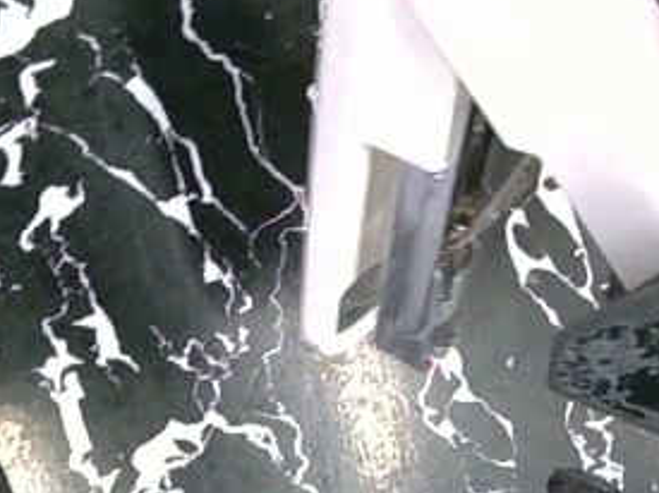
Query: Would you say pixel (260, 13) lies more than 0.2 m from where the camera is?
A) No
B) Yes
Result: B
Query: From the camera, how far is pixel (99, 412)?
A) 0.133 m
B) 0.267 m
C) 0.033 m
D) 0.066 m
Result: B
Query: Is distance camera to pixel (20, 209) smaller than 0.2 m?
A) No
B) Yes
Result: A
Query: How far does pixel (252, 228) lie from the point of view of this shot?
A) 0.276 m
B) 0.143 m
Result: A
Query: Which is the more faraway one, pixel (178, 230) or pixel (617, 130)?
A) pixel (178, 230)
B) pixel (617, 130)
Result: A
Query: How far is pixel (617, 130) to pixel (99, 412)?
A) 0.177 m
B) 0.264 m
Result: A
